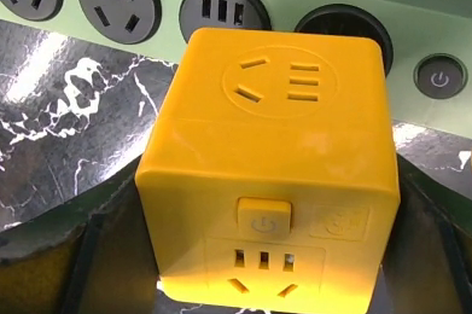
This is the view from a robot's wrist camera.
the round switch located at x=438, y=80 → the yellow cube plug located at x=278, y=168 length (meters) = 0.086
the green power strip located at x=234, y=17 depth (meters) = 0.173
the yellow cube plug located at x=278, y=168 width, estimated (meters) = 0.056
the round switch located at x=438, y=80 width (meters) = 0.017
